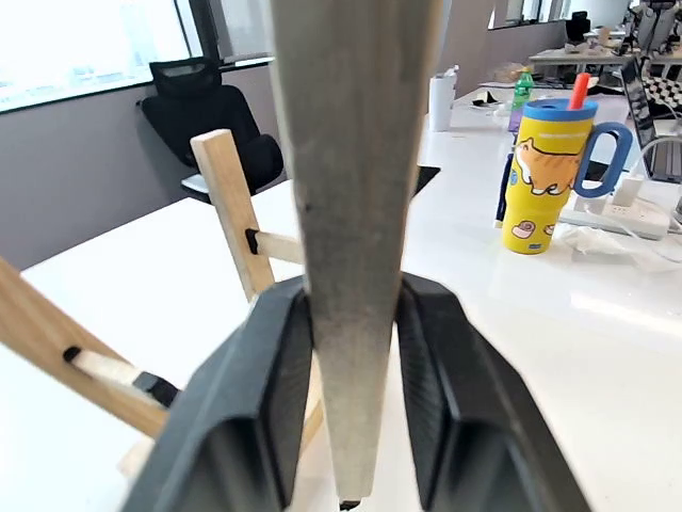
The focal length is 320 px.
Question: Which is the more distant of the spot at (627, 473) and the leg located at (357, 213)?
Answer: The spot at (627, 473)

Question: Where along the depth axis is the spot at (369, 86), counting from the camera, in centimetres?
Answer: 5.4 cm

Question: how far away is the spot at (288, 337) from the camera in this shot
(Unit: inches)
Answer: 2.7 in

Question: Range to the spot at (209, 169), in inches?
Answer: 11.7 in

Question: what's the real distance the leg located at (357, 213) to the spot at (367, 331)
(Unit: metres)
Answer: 0.036 m

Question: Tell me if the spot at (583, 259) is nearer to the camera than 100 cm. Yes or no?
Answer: Yes

